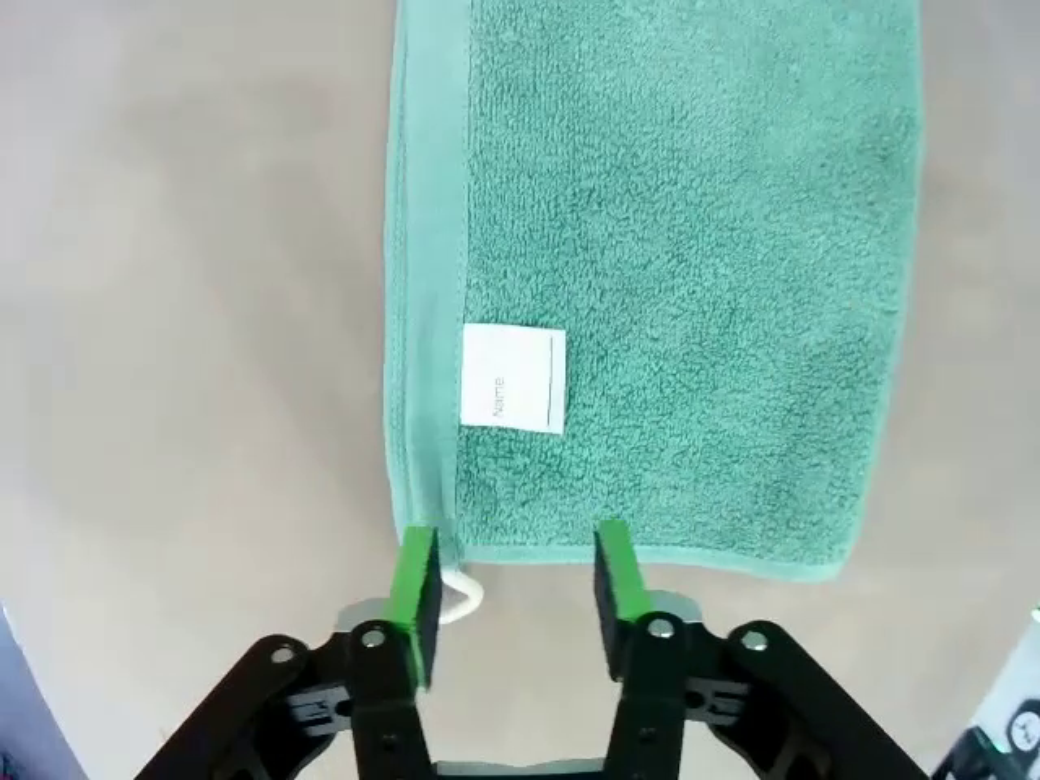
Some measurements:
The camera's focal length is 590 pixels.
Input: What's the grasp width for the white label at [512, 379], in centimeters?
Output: About 3.2cm
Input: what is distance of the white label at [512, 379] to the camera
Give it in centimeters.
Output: About 18.2cm
